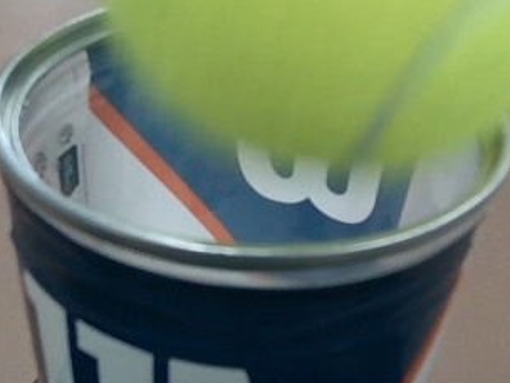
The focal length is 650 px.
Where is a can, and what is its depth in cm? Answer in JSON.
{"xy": [235, 304], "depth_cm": 7.8}
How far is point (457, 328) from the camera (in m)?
0.333
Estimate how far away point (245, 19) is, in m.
0.083
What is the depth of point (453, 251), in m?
0.086
